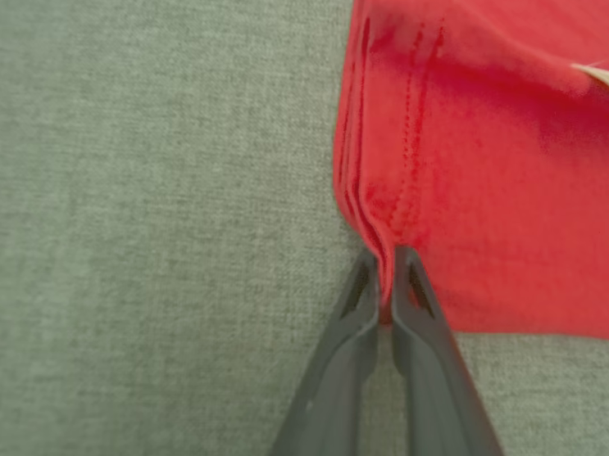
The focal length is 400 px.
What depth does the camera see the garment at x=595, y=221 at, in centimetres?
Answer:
9.9 cm
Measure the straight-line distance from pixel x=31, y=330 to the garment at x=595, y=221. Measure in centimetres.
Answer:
13.9 cm
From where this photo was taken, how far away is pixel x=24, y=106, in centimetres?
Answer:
11.0 cm
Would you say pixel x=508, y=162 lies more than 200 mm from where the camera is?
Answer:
No
